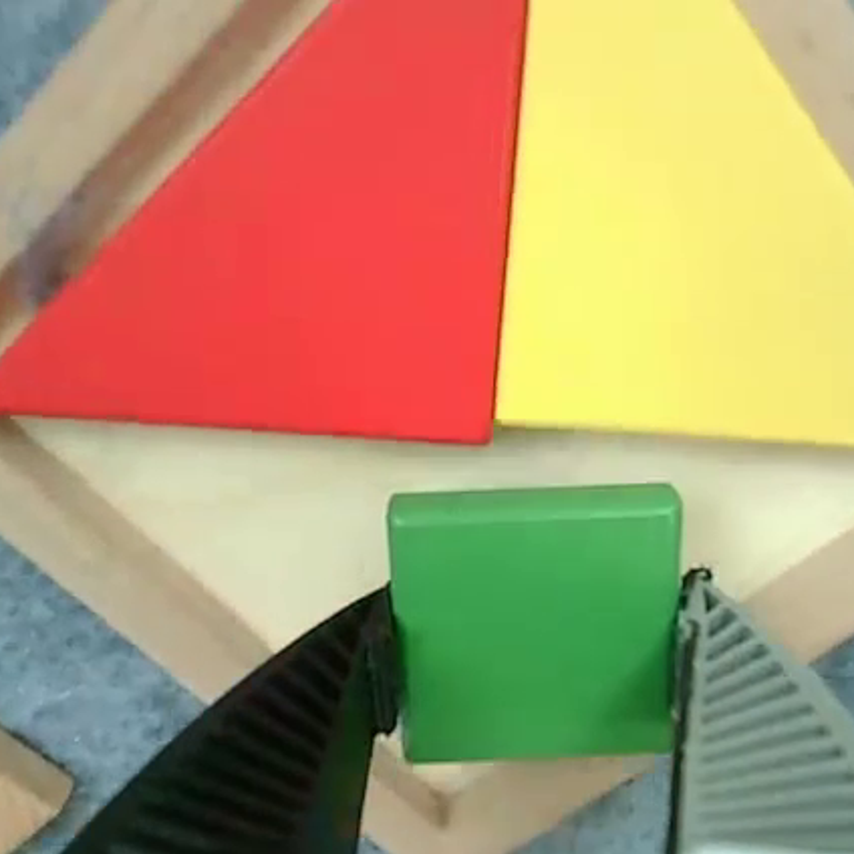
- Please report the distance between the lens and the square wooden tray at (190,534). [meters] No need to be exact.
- Somewhere near 0.13 m.
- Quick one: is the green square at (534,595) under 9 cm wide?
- yep
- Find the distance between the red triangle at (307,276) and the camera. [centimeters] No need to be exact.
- Estimated at 11 cm.
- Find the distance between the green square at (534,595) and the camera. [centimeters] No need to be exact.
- Roughly 12 cm from the viewpoint.
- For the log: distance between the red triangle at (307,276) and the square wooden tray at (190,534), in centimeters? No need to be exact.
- Roughly 5 cm in a straight line.
